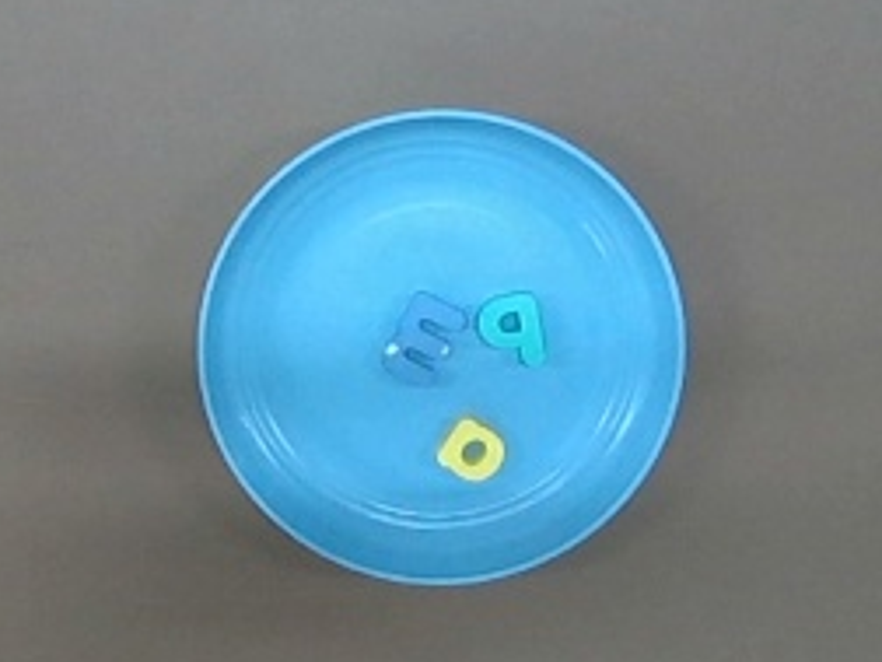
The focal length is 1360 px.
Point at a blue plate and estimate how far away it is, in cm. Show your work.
Location: (439, 302)
Opposite edges: (201, 348), (684, 348)
Size in the image = 684 - 201 = 483 px
True size ~ 19.6 cm
Depth = focal length * true size / size in the image = 1360 * 19.6 / 483 = 55.2 cm
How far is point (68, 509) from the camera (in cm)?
59.4
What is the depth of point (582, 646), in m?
0.592
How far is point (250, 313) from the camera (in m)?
0.565
